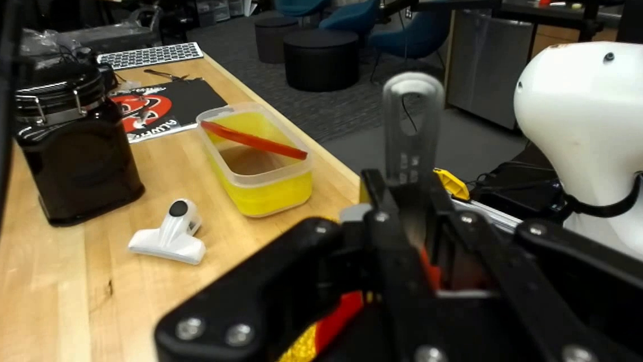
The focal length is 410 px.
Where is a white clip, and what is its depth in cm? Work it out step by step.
Position in the image: (168, 242)
Edge pixels: (164, 257), (176, 200)
Apparent size = sqrt((176 - 164)**2 + (257 - 200)**2) = 58 px
Real size ~ 6.6 cm
Depth = focal length * real size / apparent size = 410 * 6.6 / 58 = 46.7 cm
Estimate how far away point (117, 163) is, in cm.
54.1
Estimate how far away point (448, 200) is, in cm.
14.3
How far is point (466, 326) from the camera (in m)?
0.09
